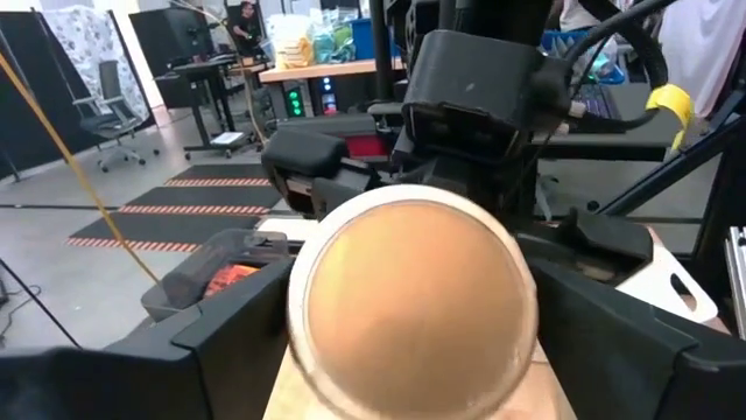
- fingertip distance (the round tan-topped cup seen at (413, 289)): 21mm
